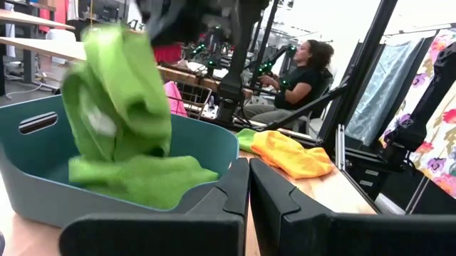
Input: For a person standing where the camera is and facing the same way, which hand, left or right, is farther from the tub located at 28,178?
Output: right
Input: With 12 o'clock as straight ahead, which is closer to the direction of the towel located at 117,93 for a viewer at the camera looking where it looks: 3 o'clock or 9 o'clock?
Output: 9 o'clock
